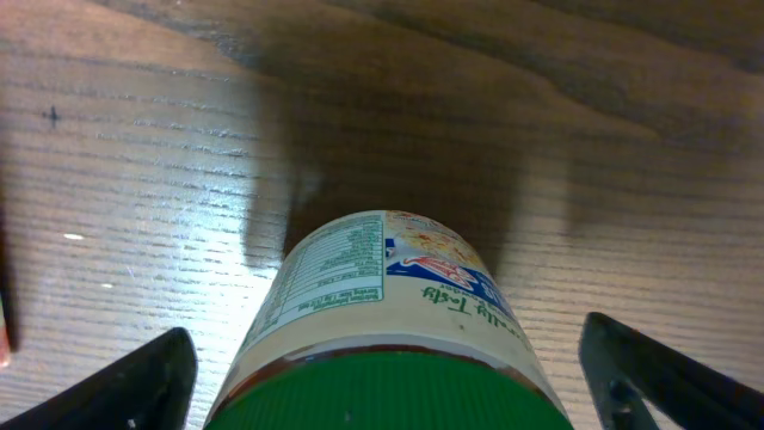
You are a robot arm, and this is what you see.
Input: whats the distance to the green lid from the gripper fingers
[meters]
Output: 0.04 m
